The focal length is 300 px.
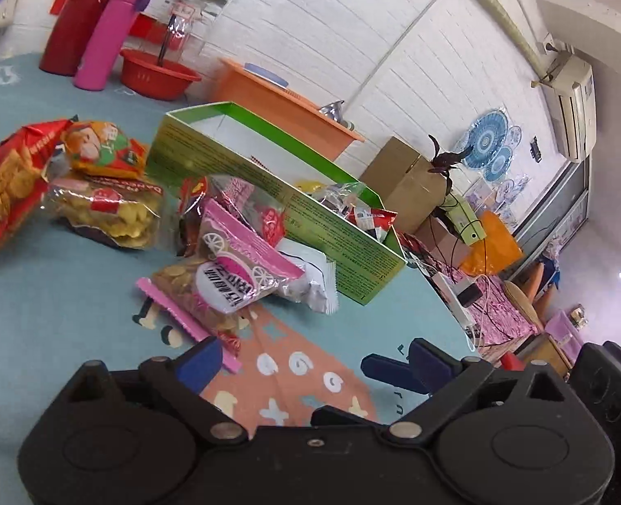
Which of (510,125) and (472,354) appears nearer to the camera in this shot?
(472,354)

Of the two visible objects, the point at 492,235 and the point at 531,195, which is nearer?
the point at 492,235

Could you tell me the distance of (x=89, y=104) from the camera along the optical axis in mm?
309

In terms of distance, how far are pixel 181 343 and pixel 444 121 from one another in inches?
43.95

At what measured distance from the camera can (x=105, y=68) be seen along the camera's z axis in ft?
1.10

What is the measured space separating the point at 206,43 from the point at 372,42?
17.09 inches

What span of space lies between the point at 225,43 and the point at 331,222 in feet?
1.87

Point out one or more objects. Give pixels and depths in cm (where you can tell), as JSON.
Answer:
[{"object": "white packet", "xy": [308, 280], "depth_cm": 22.7}, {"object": "yellow chip bag", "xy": [112, 215], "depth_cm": 16.7}, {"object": "green cardboard box", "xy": [235, 170]}]

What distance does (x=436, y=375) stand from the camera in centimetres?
10.7

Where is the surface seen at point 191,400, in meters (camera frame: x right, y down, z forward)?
(-0.031, 0.037, 0.067)

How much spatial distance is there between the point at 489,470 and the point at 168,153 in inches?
11.83

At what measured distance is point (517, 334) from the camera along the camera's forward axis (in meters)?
1.16

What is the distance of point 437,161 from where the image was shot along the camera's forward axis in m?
0.90

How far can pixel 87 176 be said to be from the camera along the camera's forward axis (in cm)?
16.4

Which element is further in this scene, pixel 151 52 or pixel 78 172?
pixel 151 52

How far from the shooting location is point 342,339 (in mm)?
259

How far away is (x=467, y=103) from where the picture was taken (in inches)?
36.72

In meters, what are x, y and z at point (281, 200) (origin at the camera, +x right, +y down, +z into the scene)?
(-0.026, -0.046, 0.268)
